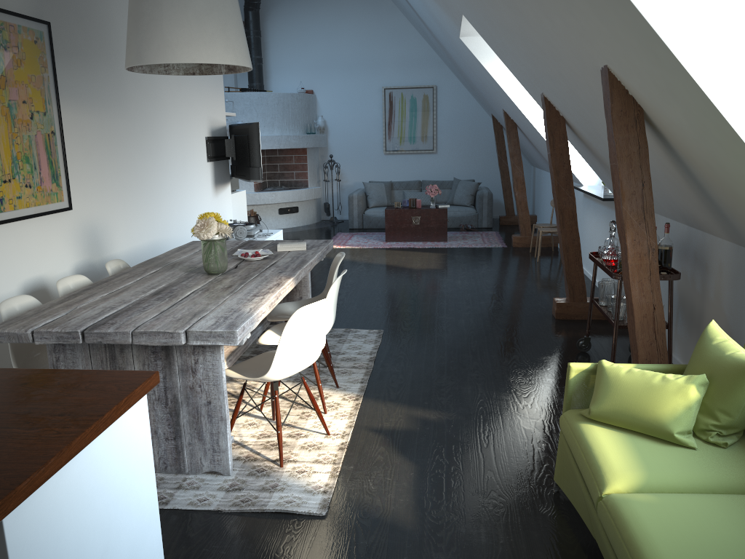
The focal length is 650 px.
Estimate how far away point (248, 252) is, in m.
4.48
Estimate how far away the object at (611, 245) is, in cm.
414.2
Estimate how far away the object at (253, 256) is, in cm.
428.9
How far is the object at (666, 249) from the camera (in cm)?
388.3
